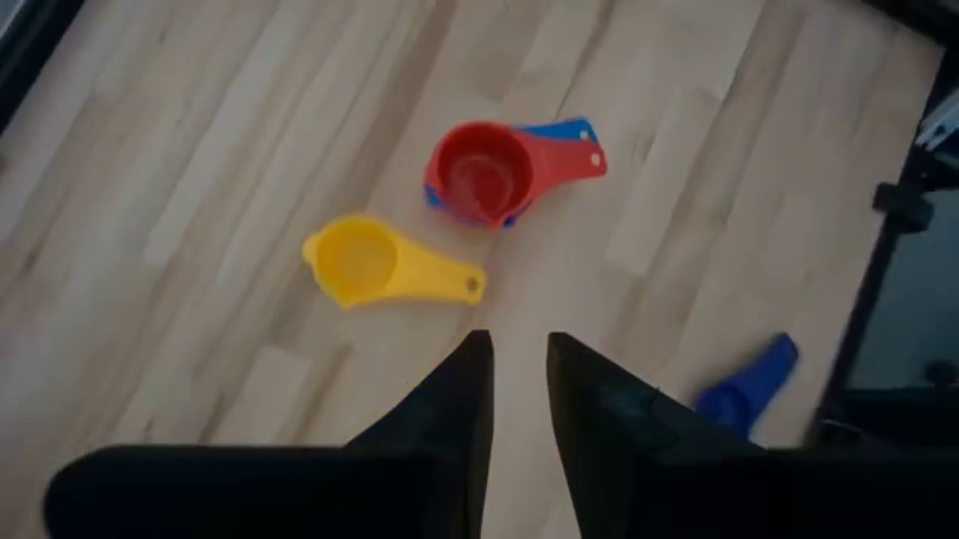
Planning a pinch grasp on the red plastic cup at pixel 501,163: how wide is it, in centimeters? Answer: Best guess: 6.4 cm.
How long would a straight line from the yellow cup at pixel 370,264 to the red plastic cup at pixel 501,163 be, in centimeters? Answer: 12.9 cm
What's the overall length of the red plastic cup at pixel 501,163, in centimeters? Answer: 14.1 cm end to end.
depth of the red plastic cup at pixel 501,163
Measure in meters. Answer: Estimated at 0.381 m.
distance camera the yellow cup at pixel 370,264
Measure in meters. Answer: 0.382 m from the camera.
